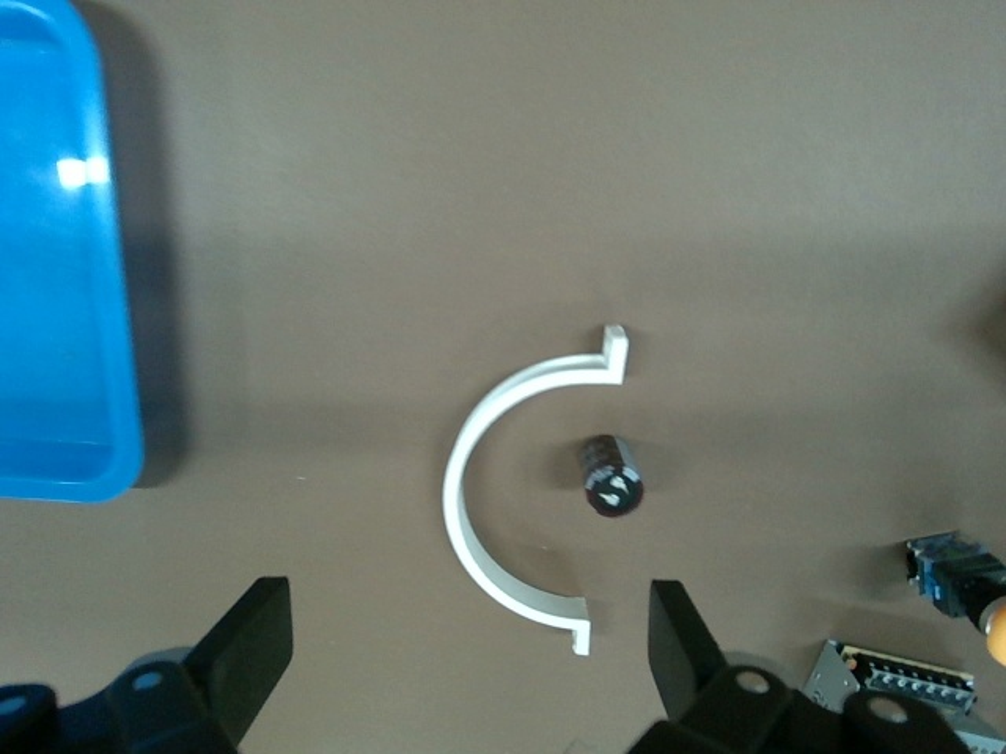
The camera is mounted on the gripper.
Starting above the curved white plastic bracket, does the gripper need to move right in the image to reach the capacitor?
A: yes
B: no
A
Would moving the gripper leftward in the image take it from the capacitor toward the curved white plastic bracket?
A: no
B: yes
B
